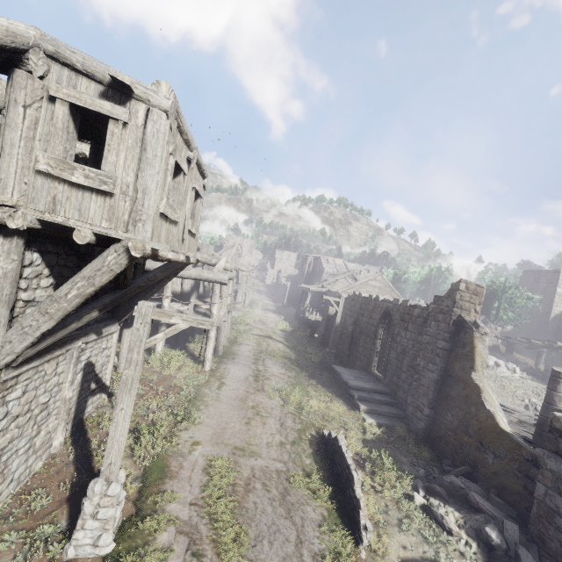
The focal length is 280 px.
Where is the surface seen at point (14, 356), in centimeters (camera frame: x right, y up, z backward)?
(-482, -137, -508)

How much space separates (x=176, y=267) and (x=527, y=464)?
468 inches

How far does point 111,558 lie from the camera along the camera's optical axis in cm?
523

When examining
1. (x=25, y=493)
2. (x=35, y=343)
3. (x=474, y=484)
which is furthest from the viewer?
(x=474, y=484)

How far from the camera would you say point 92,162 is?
715 cm

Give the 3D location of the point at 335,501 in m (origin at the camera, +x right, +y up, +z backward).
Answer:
(1.40, -5.74, -7.30)

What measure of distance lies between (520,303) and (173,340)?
108 feet

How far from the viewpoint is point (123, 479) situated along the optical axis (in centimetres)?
575

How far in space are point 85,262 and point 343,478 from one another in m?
9.26

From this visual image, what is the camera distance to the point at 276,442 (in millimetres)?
9367

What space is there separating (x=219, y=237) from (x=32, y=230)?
6004 cm

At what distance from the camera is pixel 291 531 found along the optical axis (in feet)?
20.9

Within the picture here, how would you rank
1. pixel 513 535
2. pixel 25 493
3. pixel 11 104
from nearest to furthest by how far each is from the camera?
pixel 11 104, pixel 25 493, pixel 513 535

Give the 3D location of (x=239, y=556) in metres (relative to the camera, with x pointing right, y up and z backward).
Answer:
(-0.84, -5.56, -5.67)

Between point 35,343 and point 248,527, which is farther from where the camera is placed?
point 248,527

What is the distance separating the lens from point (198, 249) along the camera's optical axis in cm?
2466

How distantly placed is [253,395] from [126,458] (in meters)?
5.45

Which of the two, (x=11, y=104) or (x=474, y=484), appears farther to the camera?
(x=474, y=484)

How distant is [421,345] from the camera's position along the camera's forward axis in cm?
1333

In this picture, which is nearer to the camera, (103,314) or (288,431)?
(103,314)

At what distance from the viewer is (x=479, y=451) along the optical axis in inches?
370

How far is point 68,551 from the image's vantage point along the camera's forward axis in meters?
5.18

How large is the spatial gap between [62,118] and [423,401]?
47.9ft
